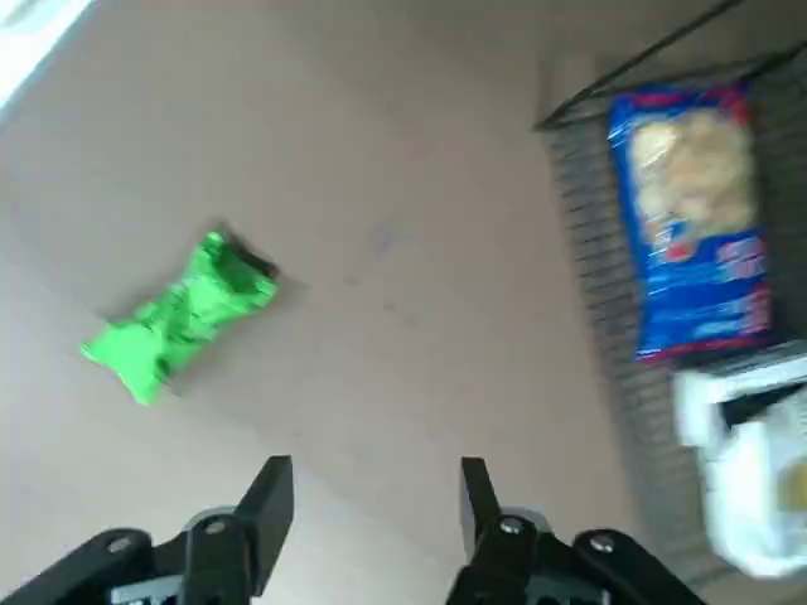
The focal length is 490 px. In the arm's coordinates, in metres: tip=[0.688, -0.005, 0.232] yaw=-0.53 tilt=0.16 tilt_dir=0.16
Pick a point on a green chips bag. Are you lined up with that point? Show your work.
Green chips bag: pixel (225, 284)
Spot straight below the gripper: (360, 372)
Gap right in the image ≈ -0.091 m
Gap up in the image ≈ 0.066 m
Image right, in the arm's axes = (cos(yaw), sin(yaw)) = (cos(-0.53), sin(-0.53)) = (0.863, -0.506)
Image up, in the arm's axes = (-sin(yaw), cos(yaw)) = (0.506, 0.863)
Move = gap right × image right + gap up × image up = -0.091 × (0.863, -0.506) + 0.066 × (0.506, 0.863) = (-0.045, 0.103) m
New position = tip + move = (0.688, -0.005) + (-0.045, 0.103) = (0.643, 0.098) m
Distance to move = √((-0.045)² + 0.103²) = 0.112 m
Lined up (within 0.02 m)? 0.112 ≥ 0.02, so no
